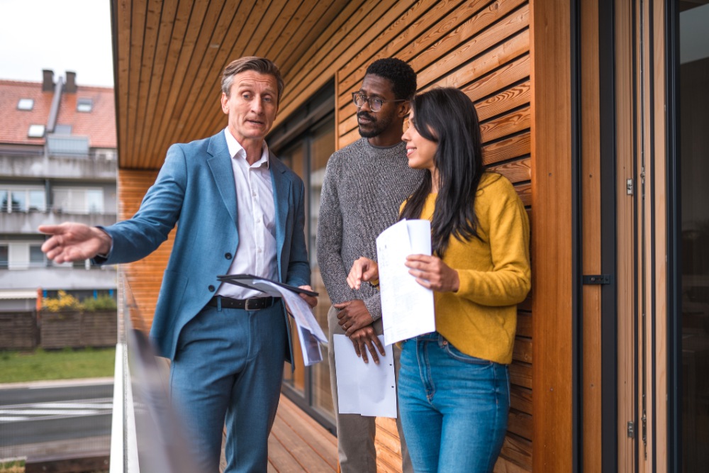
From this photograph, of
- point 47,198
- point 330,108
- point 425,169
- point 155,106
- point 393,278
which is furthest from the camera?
point 47,198

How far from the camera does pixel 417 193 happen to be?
1849 mm

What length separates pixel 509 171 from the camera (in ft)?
6.72

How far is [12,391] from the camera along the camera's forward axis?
842 inches

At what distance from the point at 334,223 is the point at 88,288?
104ft

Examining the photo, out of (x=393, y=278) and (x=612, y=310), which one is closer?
(x=393, y=278)

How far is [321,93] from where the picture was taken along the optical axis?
4.43m

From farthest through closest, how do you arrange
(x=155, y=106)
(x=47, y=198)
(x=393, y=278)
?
(x=47, y=198)
(x=155, y=106)
(x=393, y=278)

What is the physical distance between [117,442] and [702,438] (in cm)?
173

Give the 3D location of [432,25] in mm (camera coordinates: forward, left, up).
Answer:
(2609, -333, 905)

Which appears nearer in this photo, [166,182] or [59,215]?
[166,182]

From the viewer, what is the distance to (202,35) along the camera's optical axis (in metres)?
4.30

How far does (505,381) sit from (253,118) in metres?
1.09

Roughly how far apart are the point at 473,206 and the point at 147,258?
8.84 m

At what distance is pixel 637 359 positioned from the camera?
1.84 meters

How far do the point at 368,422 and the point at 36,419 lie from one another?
724 inches

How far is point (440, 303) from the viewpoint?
1641mm

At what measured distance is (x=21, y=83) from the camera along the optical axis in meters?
34.5

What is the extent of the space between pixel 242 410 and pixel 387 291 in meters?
0.67

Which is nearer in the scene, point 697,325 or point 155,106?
point 697,325

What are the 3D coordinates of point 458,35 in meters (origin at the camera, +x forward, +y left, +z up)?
(2.38, -0.40, 0.78)

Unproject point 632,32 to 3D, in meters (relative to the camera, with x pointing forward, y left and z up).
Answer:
(1.86, -0.85, 0.62)

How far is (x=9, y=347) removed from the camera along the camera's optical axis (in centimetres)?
2712
